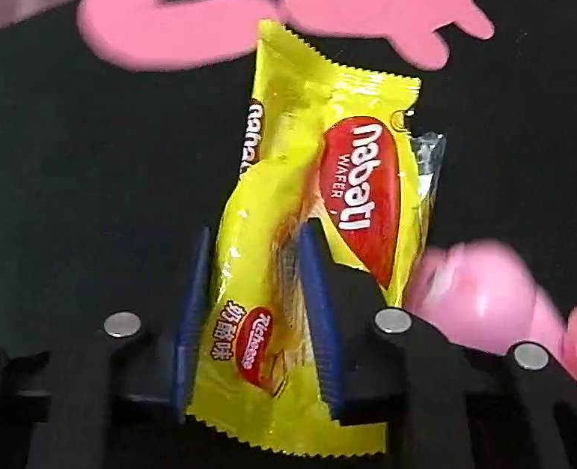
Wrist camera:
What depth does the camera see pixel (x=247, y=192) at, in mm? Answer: about 118 millimetres
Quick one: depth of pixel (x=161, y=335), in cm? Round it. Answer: about 8 centimetres
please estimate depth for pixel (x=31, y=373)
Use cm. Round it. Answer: about 7 centimetres
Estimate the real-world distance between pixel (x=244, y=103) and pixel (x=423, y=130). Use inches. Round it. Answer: about 3 inches
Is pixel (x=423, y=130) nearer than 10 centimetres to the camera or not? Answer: no
